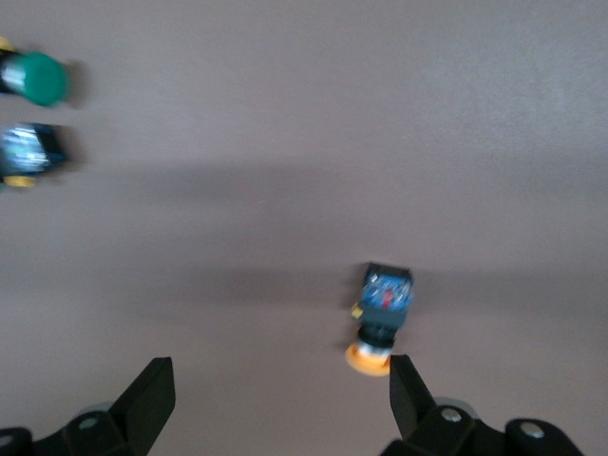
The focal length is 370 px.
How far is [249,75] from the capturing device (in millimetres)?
272

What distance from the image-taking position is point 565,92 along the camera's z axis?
0.796ft

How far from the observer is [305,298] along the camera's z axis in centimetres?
30.7

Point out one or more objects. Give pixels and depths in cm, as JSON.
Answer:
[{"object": "table", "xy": [379, 142], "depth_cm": 26.9}, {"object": "yellow button", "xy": [379, 317], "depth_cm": 27.0}]

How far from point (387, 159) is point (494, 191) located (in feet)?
0.264

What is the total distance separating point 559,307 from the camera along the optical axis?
277 millimetres

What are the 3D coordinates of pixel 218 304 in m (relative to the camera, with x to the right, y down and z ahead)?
(-0.077, 0.066, 0.322)

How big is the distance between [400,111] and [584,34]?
0.121 meters

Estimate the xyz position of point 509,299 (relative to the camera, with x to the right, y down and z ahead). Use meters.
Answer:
(0.157, 0.054, 0.281)

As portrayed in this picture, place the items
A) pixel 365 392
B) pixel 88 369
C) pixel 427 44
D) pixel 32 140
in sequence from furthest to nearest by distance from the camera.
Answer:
pixel 88 369, pixel 365 392, pixel 32 140, pixel 427 44

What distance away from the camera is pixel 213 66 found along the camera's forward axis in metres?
0.275

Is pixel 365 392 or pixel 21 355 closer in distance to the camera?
pixel 365 392

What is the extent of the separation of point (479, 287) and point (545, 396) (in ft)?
0.360

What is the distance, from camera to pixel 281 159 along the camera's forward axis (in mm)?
283

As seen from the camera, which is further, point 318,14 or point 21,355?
point 21,355

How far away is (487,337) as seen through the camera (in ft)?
0.955

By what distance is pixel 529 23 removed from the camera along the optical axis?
0.777ft

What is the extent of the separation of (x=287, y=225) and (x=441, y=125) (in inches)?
5.35
